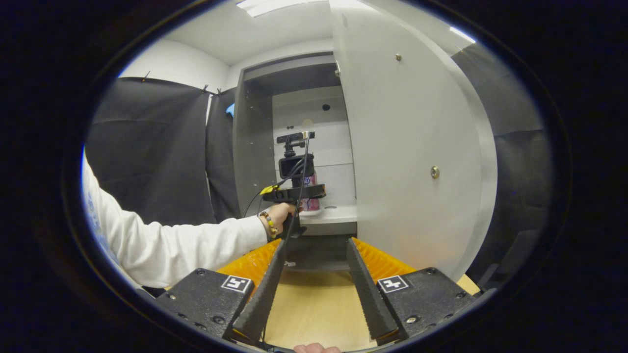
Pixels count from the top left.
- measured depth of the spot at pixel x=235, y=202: 101.3cm.
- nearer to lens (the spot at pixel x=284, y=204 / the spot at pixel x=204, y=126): The spot at pixel x=284, y=204.
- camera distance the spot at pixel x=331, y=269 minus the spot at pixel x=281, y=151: -28.5cm.
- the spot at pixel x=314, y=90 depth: 66.9cm.
